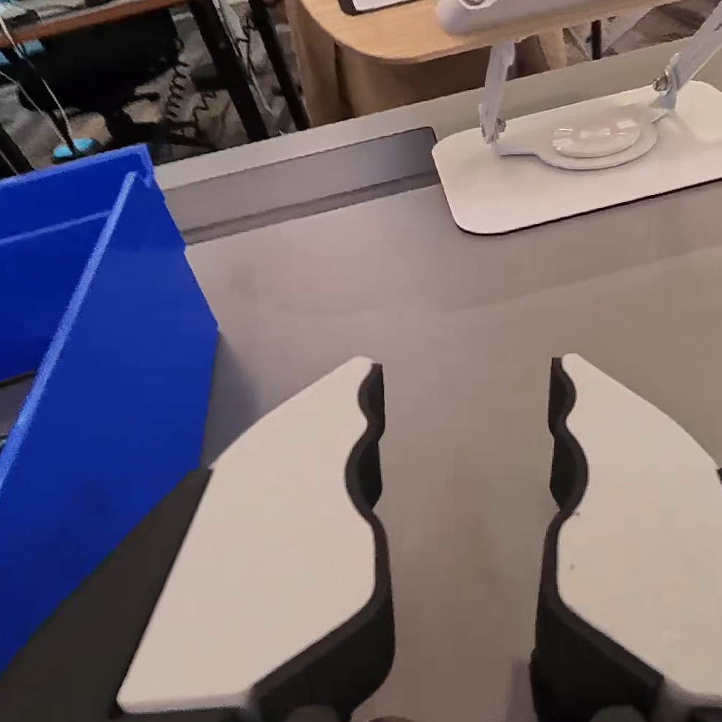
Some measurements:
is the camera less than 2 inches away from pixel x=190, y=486 No
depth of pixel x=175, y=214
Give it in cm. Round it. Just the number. 53
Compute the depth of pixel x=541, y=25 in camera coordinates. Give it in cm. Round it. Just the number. 28
